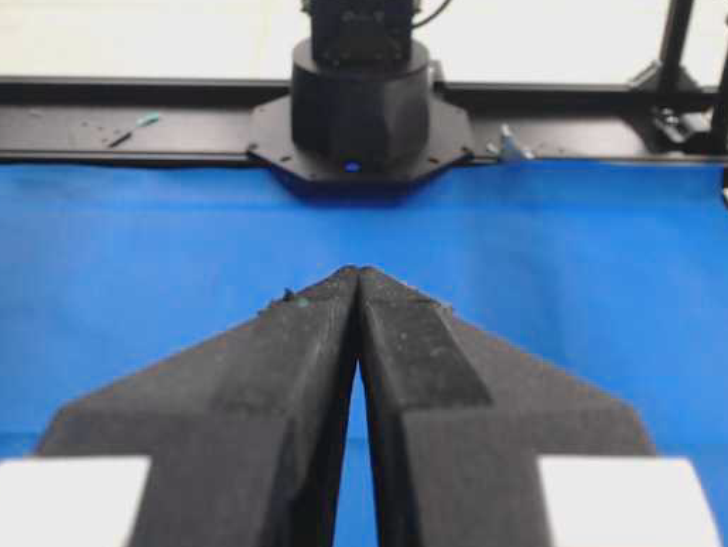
**Question:** Can you tell me whether point [544, 178] or point [149, 306] is closer to the camera?
**Answer:** Point [149, 306] is nearer.

**Question:** depth of point [72, 301]
[centimetres]
**Answer:** Close to 63.8 centimeters.

**Question:** Estimate, in the real 3D scene, the distance from point [560, 168] to point [149, 306]. [centimetres]
**Answer:** Estimated: 36.6 centimeters.

